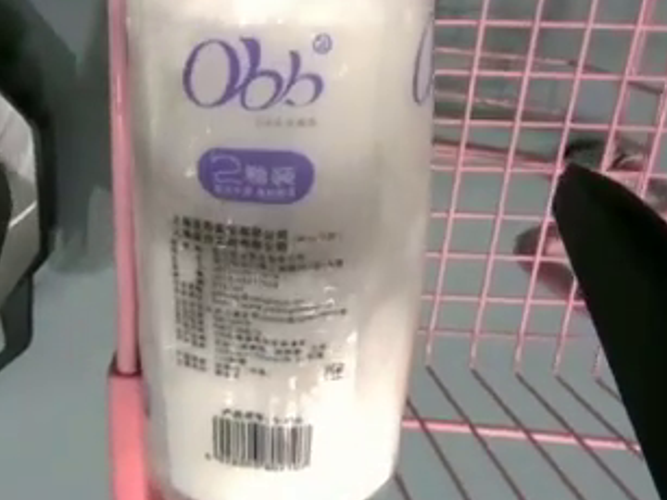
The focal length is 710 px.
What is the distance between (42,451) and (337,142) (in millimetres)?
1068

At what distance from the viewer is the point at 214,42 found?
0.14 m

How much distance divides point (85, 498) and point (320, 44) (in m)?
1.15

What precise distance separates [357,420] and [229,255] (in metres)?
0.06

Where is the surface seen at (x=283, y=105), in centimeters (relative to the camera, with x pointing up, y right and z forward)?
(2.9, -1.0, 14.4)

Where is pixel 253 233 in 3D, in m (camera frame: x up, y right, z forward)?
(0.004, -0.018, 0.157)

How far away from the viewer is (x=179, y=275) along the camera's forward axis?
0.551ft

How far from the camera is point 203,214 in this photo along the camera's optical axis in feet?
0.52

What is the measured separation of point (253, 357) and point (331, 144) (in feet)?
0.18

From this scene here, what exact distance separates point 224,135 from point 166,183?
0.070 feet

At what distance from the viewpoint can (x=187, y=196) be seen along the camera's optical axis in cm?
15.7

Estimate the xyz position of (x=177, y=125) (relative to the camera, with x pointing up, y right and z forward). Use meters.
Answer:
(0.027, -0.034, 0.151)

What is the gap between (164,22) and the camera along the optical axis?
14.0 centimetres

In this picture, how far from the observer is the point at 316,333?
169mm

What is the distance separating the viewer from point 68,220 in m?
0.87

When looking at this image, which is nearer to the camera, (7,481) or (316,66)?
(316,66)

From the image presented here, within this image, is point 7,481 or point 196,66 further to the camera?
point 7,481

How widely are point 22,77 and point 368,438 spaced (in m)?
0.75

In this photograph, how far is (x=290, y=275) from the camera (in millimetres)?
162

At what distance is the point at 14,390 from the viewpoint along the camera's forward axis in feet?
3.26
